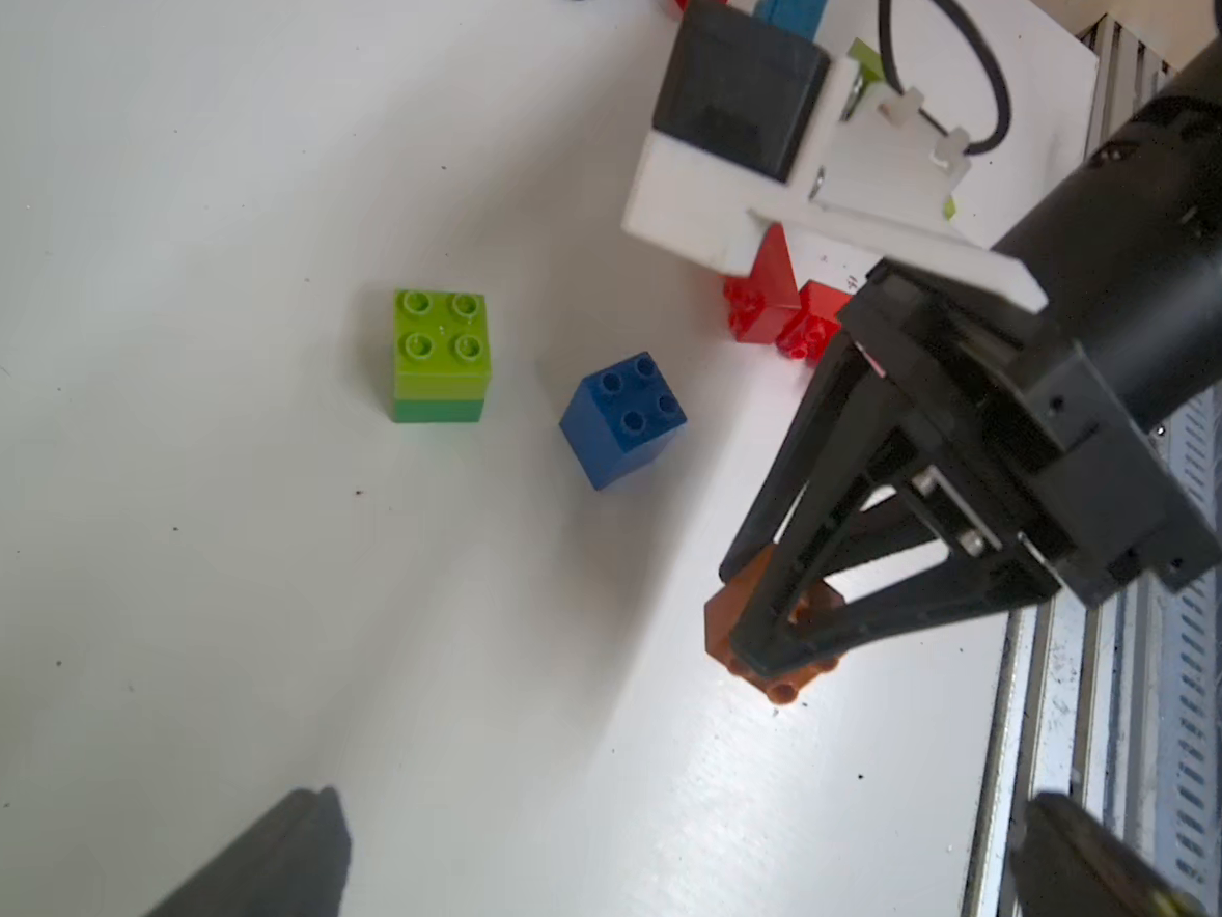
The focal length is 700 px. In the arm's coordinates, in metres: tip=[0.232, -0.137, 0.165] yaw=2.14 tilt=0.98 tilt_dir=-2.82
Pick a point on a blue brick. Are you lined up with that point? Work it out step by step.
Blue brick: at (623, 419)
Where the gripper would land if it went straight down: (514, 815)
Gap right in the picture ≈ 0.022 m
Gap up in the picture ≈ 0.121 m
Picture right, in the arm's axes = (cos(yaw), sin(yaw)) = (cos(2.14), sin(2.14)) = (-0.539, 0.842)
Picture up, in the arm's axes = (-sin(yaw), cos(yaw)) = (-0.842, -0.539)
Move = gap right · picture right + gap up · picture up = 0.022 · (-0.539, 0.842) + 0.121 · (-0.842, -0.539) = (-0.114, -0.047) m
Goal = tip + move = (0.232, -0.137) + (-0.114, -0.047) = (0.118, -0.184) m
Length of the move = √((-0.114)² + (-0.047)²) = 0.123 m
Lined up (within 0.02 m)? 0.123 ≥ 0.02, so no
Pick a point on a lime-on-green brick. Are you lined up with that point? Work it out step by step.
Lime-on-green brick: at (439, 353)
Where the gripper would land if it went straight down: (514, 815)
Gap right in the picture ≈ -0.046 m
Gap up in the picture ≈ 0.133 m
Picture right, in the arm's axes = (cos(yaw), sin(yaw)) = (cos(2.14), sin(2.14)) = (-0.539, 0.842)
Picture up, in the arm's axes = (-sin(yaw), cos(yaw)) = (-0.842, -0.539)
Move = gap right · picture right + gap up · picture up = -0.046 · (-0.539, 0.842) + 0.133 · (-0.842, -0.539) = (-0.087, -0.110) m
Goal = tip + move = (0.232, -0.137) + (-0.087, -0.110) = (0.145, -0.247) m
Length of the move = √((-0.087)² + (-0.110)²) = 0.140 m
Lined up (within 0.02 m)? 0.140 ≥ 0.02, so no
